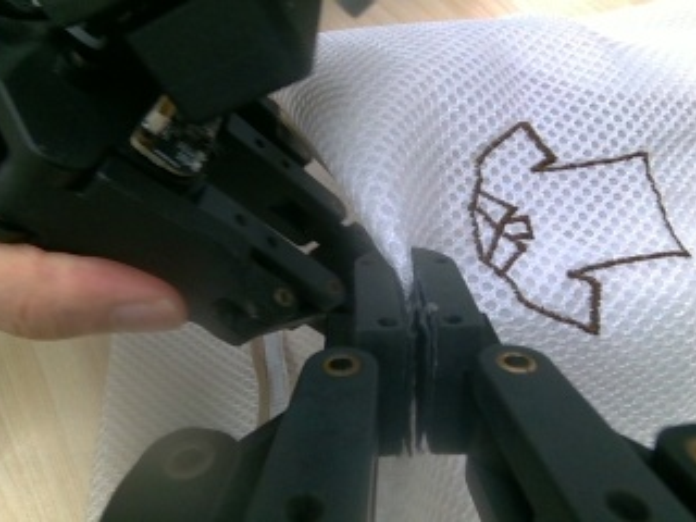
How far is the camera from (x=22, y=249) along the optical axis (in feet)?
0.259

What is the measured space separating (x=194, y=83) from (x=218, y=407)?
128mm

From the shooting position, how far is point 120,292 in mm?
82

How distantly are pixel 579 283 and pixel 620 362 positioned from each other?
0.028m

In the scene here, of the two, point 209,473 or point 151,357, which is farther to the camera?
point 151,357

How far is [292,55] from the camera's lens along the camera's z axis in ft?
0.223

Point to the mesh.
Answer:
(605, 131)

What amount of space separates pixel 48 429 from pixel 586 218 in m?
0.236

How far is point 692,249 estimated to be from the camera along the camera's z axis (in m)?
0.146

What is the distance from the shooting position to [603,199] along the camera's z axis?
0.148m

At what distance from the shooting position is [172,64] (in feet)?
0.225

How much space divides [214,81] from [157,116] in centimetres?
1.5

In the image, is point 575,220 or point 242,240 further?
point 575,220

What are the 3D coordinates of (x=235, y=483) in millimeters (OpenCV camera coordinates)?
(-15, 31, 65)

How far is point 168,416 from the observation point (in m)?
0.167

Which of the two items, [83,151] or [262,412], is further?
[262,412]

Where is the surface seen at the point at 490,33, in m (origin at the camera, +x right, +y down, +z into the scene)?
(0.048, -0.077, 0.157)

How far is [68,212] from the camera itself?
7.4 centimetres
